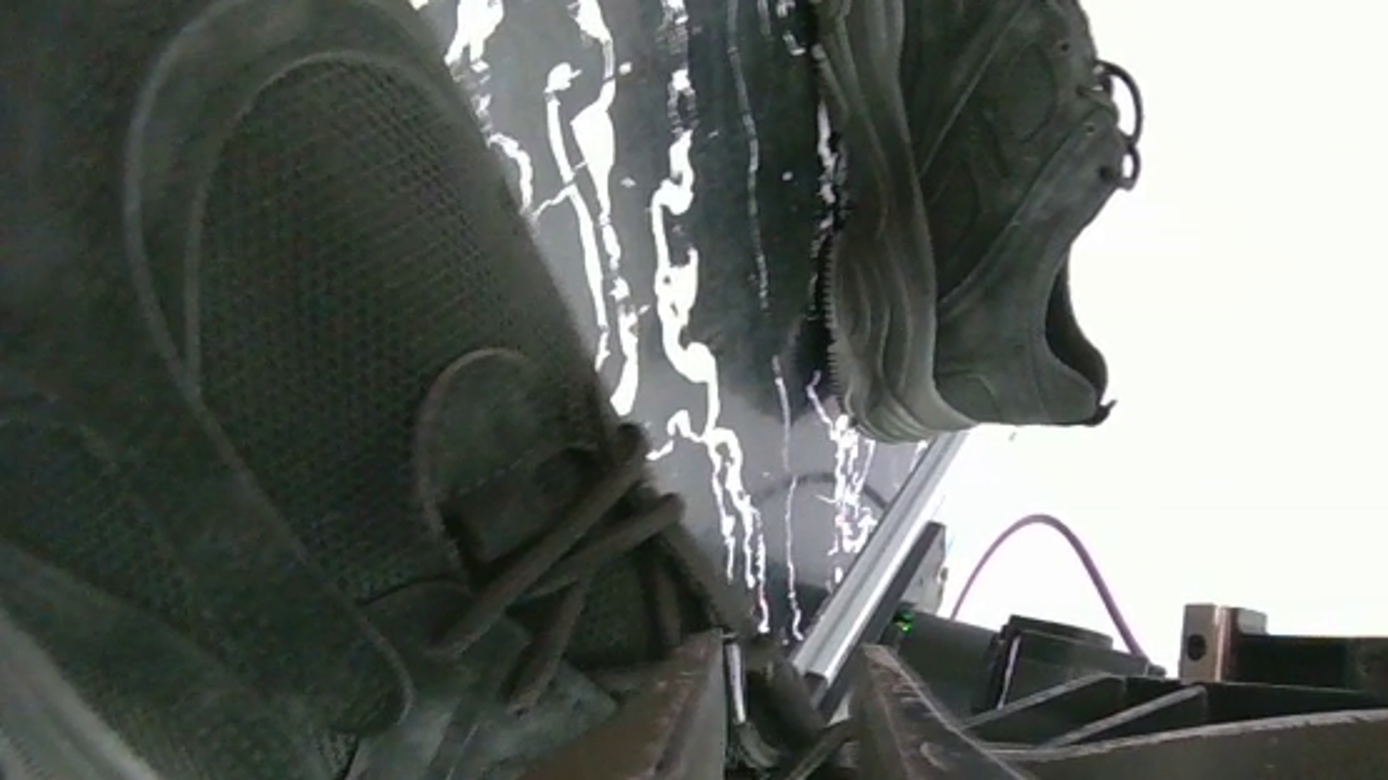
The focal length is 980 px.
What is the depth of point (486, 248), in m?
0.137
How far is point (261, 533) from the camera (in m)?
0.121
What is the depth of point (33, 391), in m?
0.106
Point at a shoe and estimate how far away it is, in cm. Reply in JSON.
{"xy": [964, 76], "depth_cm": 34.0}
